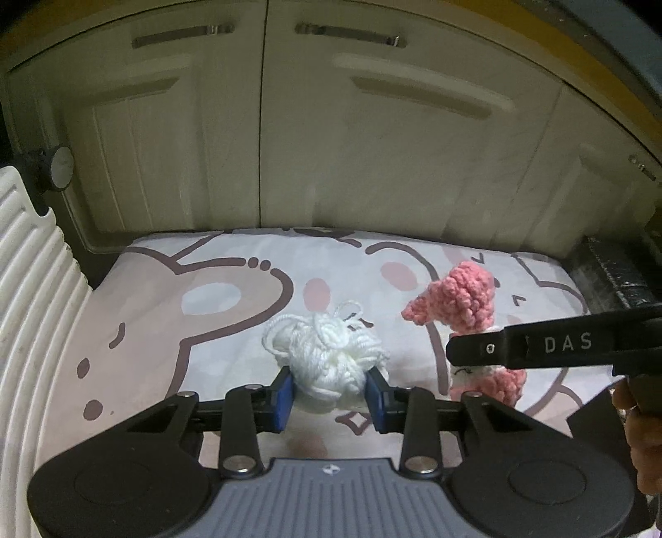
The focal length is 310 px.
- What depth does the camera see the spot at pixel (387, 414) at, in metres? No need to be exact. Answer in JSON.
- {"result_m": 0.10}
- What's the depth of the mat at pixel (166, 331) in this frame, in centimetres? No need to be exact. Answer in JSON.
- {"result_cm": 24}
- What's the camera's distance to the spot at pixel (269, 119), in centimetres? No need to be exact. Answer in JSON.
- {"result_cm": 25}
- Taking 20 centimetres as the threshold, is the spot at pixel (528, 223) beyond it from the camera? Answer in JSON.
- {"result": true}
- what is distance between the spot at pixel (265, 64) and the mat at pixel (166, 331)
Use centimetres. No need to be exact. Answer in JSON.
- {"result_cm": 25}
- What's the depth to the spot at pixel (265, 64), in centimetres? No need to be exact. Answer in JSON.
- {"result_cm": 21}
